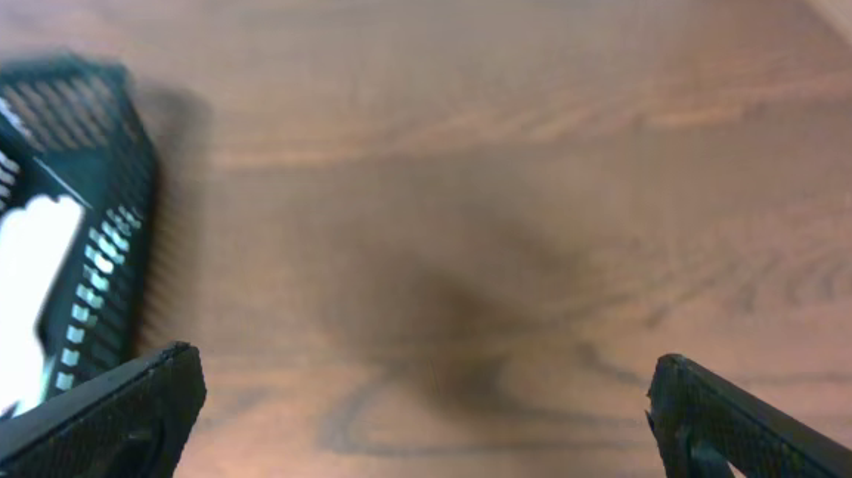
### Which way must you shift to be aligned with the black basket seen at (x=50, y=137): left or right?
[a] left
[b] right
a

### what's the forward distance to the black basket seen at (x=50, y=137) from the fingertips along the approach axis
[a] 5.2 in
[b] 7.7 in
[c] 11.5 in
[d] 3.5 in
c

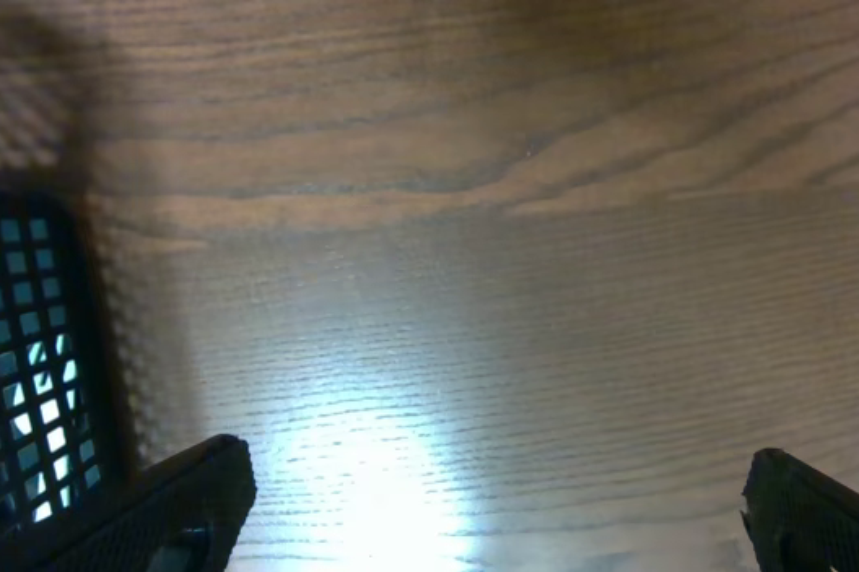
### Which way must you shift to be aligned with the black basket seen at (x=52, y=449): left or right?
[a] left
[b] right
a

### what's the forward distance to the black basket seen at (x=52, y=449) from the fingertips along the approach axis
[a] 3.8 in
[b] 31.1 in
[c] 15.4 in
[d] 7.6 in
a

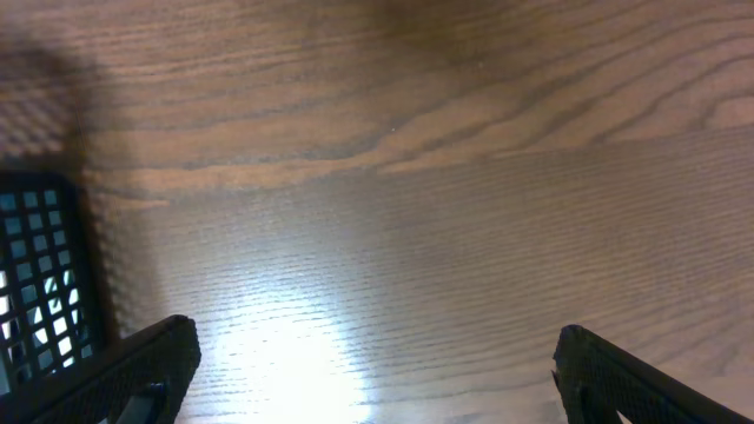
### Which way must you shift to be aligned with the black basket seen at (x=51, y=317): left or right?
[a] right
[b] left
b

### what's the forward distance to the black basket from the fingertips along the approach axis
[a] 3.8 in
[b] 8.9 in
[c] 5.8 in
a

